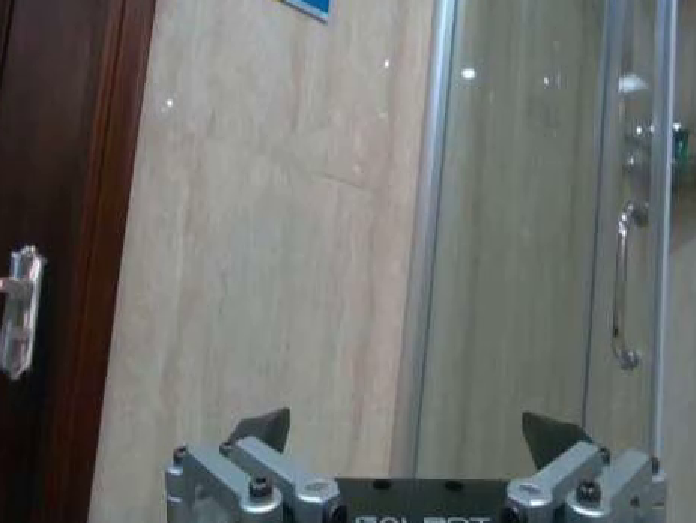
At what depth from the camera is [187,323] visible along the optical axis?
0.762m

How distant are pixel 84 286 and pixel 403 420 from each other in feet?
1.763

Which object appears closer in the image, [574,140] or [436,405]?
[574,140]

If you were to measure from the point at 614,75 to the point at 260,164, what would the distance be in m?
0.534

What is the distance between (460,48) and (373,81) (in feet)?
0.622

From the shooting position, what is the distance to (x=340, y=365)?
2.845 feet

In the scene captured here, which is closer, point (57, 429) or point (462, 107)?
point (57, 429)

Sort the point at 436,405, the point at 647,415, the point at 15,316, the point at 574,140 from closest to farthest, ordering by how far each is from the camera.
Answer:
the point at 647,415, the point at 574,140, the point at 15,316, the point at 436,405

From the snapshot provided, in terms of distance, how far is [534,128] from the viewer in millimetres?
745

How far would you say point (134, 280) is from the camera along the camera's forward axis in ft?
2.408

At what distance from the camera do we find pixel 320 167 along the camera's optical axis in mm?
859

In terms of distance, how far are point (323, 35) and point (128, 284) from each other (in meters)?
0.447

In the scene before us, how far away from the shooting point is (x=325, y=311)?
33.72 inches

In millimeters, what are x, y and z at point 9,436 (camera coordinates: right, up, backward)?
(-487, -190, -743)

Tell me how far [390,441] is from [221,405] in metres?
0.311

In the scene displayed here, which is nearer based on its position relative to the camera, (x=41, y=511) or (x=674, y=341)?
(x=41, y=511)

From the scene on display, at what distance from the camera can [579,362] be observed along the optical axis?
60.8cm

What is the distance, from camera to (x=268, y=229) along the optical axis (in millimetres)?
817

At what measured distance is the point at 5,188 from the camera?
74.9 cm

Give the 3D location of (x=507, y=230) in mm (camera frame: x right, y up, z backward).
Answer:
(257, 38, -771)

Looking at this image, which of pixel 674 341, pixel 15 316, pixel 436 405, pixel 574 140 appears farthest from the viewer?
pixel 674 341

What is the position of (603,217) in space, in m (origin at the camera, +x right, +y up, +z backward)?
(0.329, 0.043, -0.606)

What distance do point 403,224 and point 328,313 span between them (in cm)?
19.7
